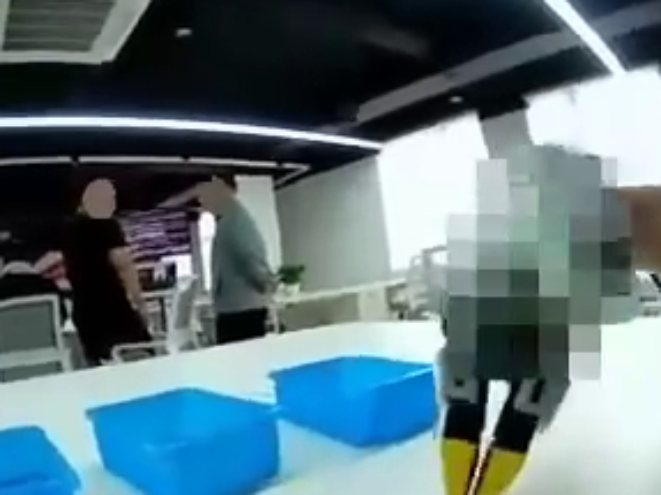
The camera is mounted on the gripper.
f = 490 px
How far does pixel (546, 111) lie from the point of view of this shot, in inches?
178.7in.
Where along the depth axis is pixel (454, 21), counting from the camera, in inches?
132.4in.
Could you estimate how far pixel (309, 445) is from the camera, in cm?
43.0cm.
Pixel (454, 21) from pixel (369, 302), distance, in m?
2.621m.
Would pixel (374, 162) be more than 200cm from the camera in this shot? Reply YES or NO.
YES.
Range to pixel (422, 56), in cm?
390.9cm.
